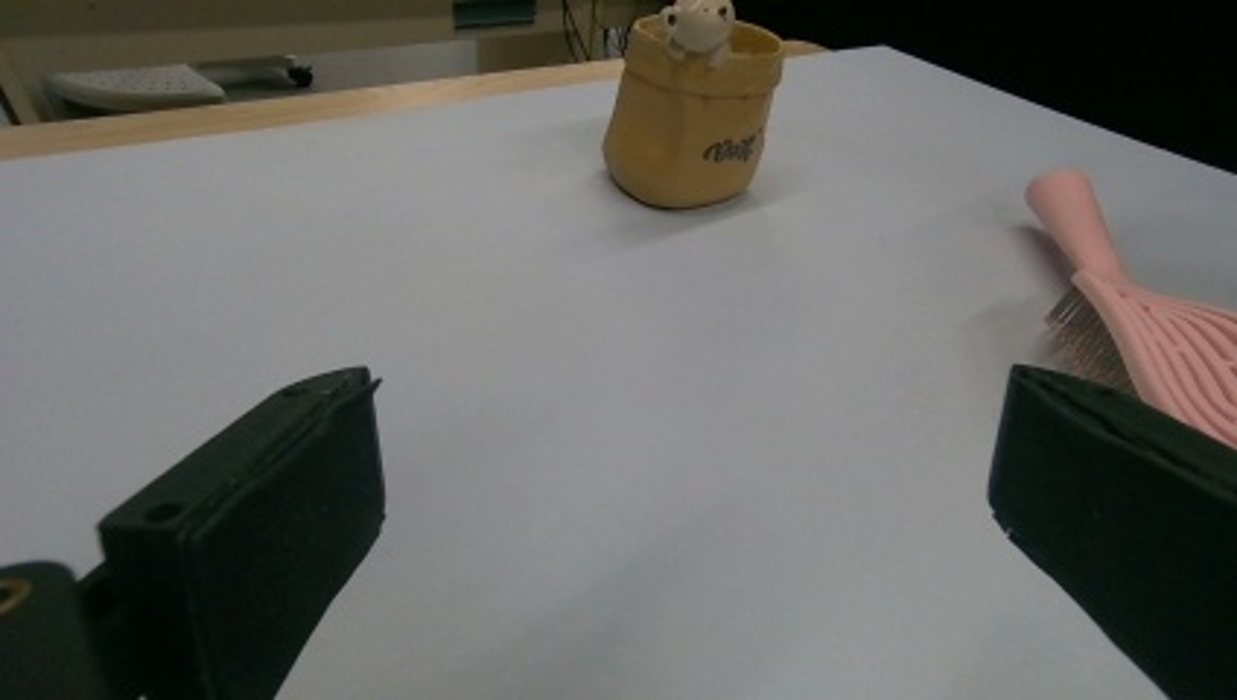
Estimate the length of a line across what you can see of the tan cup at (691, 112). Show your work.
Physical span ≈ 7.4 cm
Opposite edges: (617, 95), (761, 128)
Apparent span = sqrt((761 - 617)^2 + (128 - 95)^2) = 148 px
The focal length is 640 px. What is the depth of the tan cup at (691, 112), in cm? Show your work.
Distance = focal length * physical span / apparent span = 640 * 7.4 / 148 = 32.0 cm
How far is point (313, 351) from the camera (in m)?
0.220
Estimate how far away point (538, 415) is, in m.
0.210
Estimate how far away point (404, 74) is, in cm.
208.2
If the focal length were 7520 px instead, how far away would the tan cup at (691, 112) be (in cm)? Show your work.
Distance = focal length * physical span / apparent span = 7520 * 7.4 / 148 = 376.0 cm
